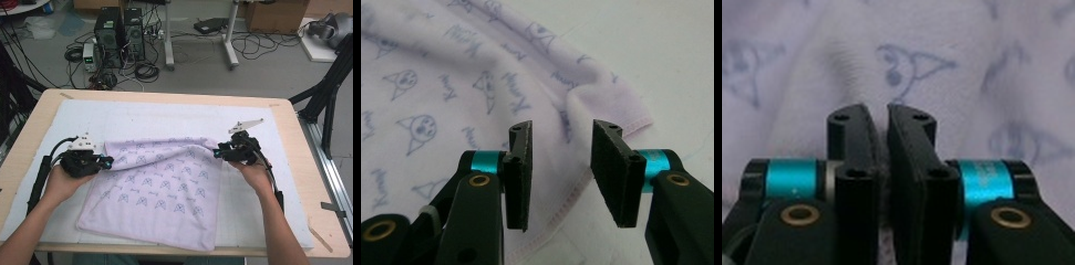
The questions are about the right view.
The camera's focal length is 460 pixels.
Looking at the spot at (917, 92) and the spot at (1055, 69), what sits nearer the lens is the spot at (917, 92).
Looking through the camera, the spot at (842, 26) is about sixteen centimetres away.
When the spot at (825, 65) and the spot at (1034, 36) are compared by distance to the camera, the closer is the spot at (825, 65).
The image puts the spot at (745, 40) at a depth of eighteen centimetres.
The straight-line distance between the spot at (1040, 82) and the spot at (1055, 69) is one centimetre.
